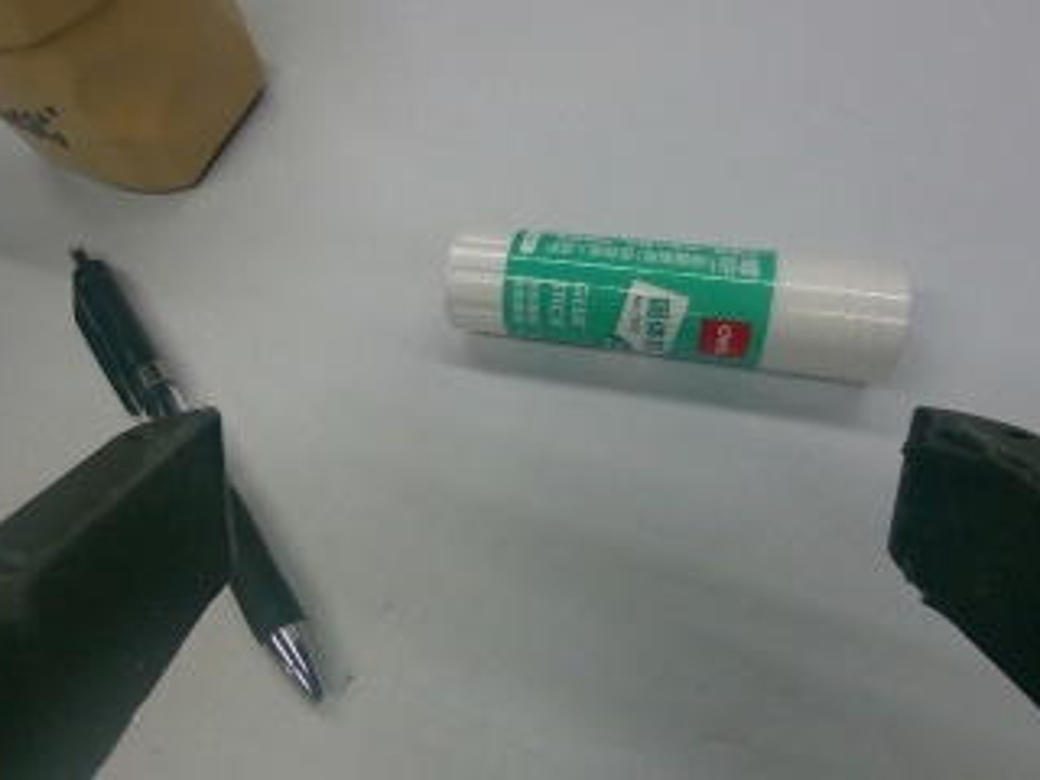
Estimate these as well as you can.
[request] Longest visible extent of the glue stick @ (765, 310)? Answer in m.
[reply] Estimated 0.093 metres.
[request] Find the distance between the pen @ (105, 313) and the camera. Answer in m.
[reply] Close to 0.192 metres.
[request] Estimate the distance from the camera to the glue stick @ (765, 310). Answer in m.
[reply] Maybe 0.140 metres.
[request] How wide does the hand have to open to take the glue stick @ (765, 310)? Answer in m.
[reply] Somewhere near 0.023 metres.
